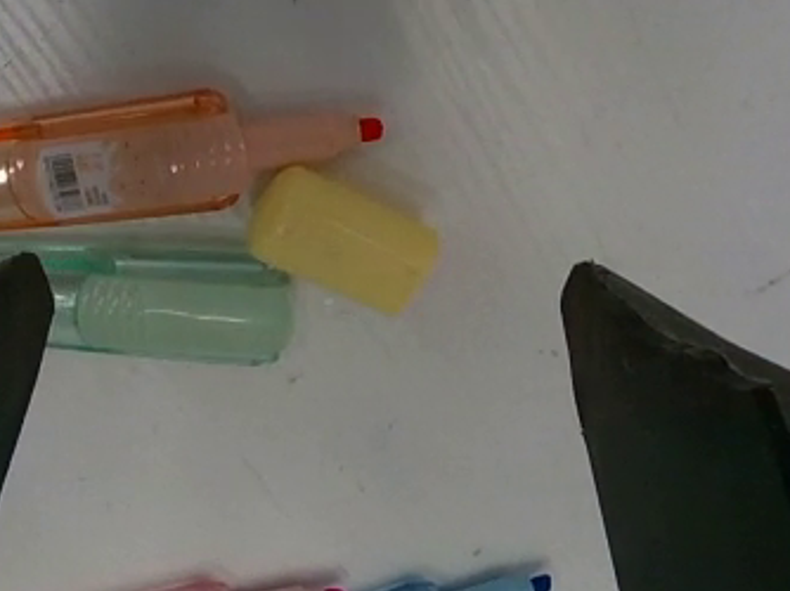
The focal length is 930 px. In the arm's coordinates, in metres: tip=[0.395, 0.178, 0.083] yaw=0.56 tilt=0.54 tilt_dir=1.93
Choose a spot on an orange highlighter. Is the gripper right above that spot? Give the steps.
Orange highlighter: pixel (178, 154)
Spot straight below the gripper: (284, 155)
Error right in the picture: about -0.023 m
Error up in the picture: about 0.001 m
Picture right, in the arm's axes = (cos(yaw), sin(yaw)) = (cos(0.56), sin(0.56)) = (0.847, 0.531)
Picture up, in the arm's axes = (-sin(yaw), cos(yaw)) = (-0.531, 0.847)
Move = error right * picture right + error up * picture up = -0.023 * (0.847, 0.531) + 0.001 * (-0.531, 0.847) = (-0.020, -0.011) m
New position = tip + move = (0.395, 0.178) + (-0.020, -0.011) = (0.375, 0.167) m
Length of the move = sqrt((-0.020)^2 + (-0.011)^2) = 0.023 m
Lined up (within 0.02 m)? 0.023 >= 0.02, so no
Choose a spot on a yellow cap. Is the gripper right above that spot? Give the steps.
Yellow cap: pixel (320, 230)
Spot straight below the gripper: (284, 155)
Error right in the picture: about 0.007 m
Error up in the picture: about -0.015 m
Picture right, in the arm's axes = (cos(yaw), sin(yaw)) = (cos(0.56), sin(0.56)) = (0.847, 0.531)
Picture up, in the arm's axes = (-sin(yaw), cos(yaw)) = (-0.531, 0.847)
Move = error right * picture right + error up * picture up = 0.007 * (0.847, 0.531) + (-0.015) * (-0.531, 0.847) = (0.014, -0.009) m
New position = tip + move = (0.395, 0.178) + (0.014, -0.009) = (0.409, 0.169) m
Length of the move = sqrt(0.014^2 + (-0.009)^2) = 0.017 m
Lined up (within 0.02 m)? 0.017 < 0.02, so yes
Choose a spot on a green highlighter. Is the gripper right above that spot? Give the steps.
Green highlighter: pixel (140, 301)
Spot straight below the gripper: (284, 155)
Error right in the picture: about -0.033 m
Error up in the picture: about -0.035 m
Picture right, in the arm's axes = (cos(yaw), sin(yaw)) = (cos(0.56), sin(0.56)) = (0.847, 0.531)
Picture up, in the arm's axes = (-sin(yaw), cos(yaw)) = (-0.531, 0.847)
Move = error right * picture right + error up * picture up = -0.033 * (0.847, 0.531) + (-0.035) * (-0.531, 0.847) = (-0.009, -0.047) m
New position = tip + move = (0.395, 0.178) + (-0.009, -0.047) = (0.386, 0.131) m
Length of the move = sqrt((-0.009)^2 + (-0.047)^2) = 0.048 m
Lined up (within 0.02 m)? 0.048 >= 0.02, so no
